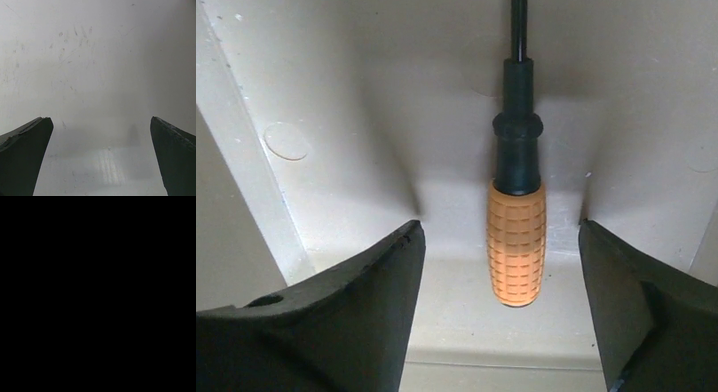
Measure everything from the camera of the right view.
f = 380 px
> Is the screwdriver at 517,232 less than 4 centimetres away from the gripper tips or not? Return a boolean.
true
